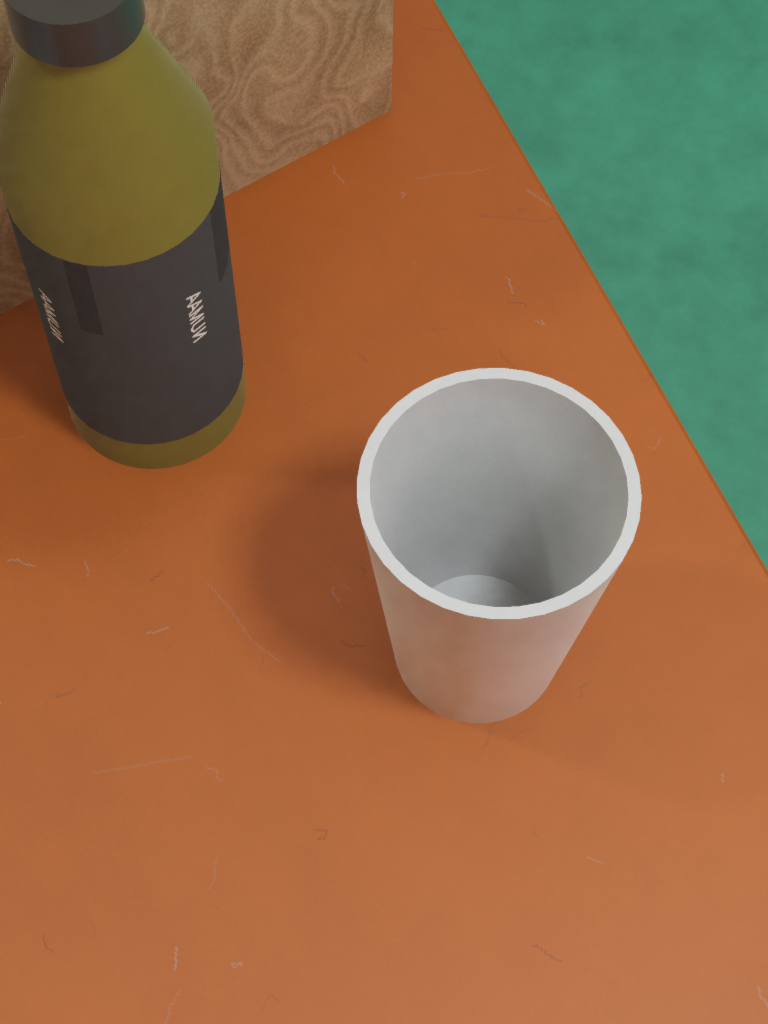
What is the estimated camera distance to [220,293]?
0.452 metres

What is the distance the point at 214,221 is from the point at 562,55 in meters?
1.340

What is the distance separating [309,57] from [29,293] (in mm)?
114

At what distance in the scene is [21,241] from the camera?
1.390 ft

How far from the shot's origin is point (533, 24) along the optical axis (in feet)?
5.611

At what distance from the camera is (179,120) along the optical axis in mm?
395

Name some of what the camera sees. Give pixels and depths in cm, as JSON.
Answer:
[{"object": "cup", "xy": [493, 533], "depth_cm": 46.6}]

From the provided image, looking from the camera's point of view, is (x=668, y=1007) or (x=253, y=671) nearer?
(x=668, y=1007)

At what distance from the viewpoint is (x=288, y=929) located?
443mm

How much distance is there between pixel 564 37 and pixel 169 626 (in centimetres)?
134.5

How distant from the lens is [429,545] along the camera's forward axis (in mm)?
464

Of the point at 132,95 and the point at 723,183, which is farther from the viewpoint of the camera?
the point at 723,183

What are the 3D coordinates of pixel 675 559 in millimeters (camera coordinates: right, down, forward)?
(85, 14, 493)

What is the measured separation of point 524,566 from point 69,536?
0.133m

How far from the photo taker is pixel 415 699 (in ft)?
1.549

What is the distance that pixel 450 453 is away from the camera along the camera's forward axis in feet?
1.418

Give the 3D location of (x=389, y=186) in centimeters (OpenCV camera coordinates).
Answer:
(0.2, -10.6, 55.4)
